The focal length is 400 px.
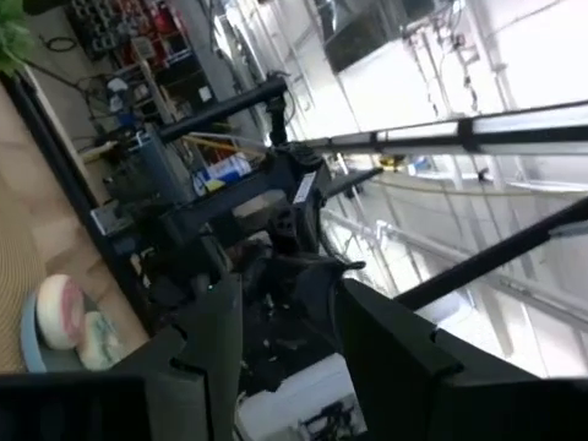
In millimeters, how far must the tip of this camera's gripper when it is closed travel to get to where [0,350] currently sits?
342

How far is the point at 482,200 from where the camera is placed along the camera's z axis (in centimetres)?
275.3

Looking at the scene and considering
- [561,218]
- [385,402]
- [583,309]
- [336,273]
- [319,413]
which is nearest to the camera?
[385,402]

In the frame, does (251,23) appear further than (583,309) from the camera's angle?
Yes

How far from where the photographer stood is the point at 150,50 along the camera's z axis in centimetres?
347.8

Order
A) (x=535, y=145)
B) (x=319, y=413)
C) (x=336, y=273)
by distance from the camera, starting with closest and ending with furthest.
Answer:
(x=336, y=273), (x=535, y=145), (x=319, y=413)

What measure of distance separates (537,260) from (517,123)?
1.200 m

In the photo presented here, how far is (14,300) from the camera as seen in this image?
36.6 cm

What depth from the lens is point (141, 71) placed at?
3.391m

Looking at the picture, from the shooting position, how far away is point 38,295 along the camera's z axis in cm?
35.6

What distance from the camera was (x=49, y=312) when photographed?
1.151 feet

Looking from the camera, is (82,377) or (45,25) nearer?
(82,377)

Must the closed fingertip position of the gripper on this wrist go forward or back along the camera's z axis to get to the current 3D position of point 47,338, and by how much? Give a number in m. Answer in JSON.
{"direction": "forward", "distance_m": 0.244}

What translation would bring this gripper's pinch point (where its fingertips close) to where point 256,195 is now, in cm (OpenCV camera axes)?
(-6.9, -6.5, 60.0)

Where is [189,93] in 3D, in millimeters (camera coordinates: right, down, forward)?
(-971, -1171, 3592)

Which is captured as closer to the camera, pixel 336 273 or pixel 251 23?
pixel 336 273

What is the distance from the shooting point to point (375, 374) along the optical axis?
8.4 centimetres

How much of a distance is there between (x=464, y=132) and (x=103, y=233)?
1801mm

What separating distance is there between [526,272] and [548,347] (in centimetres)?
53.0

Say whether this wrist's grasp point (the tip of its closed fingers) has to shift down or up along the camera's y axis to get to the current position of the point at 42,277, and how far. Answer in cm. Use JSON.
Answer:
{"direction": "down", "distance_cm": 4.6}

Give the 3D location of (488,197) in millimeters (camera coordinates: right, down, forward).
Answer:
(1261, -148, 2703)

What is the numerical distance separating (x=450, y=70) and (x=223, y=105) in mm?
1896

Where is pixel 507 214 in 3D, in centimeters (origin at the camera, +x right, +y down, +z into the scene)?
(134.1, -3.5, 261.7)

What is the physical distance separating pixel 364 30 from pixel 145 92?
182.4 cm

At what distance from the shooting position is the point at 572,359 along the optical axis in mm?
2593

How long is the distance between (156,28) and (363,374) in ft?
13.182

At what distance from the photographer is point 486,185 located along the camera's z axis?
105.77 inches
